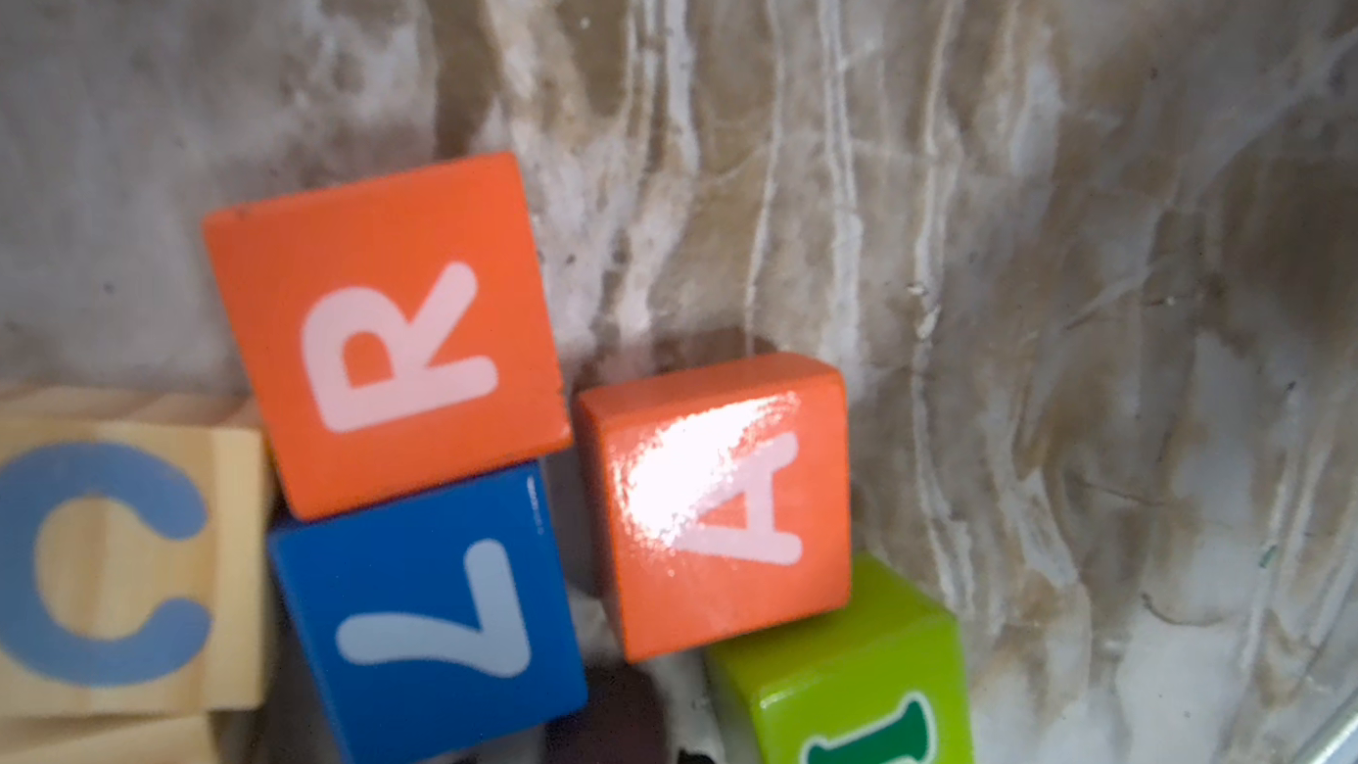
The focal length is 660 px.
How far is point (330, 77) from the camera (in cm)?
7.2
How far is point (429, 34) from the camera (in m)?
0.07
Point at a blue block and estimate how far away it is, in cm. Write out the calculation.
Location: (426, 583)
Edge pixels: (306, 654), (565, 591)
Apparent span = sqrt((565 - 306)**2 + (654 - 591)**2) = 267 px
True span ~ 2.9 cm
Distance = focal length * true span / apparent span = 660 * 2.9 / 267 = 7.2 cm
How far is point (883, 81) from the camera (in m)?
0.09
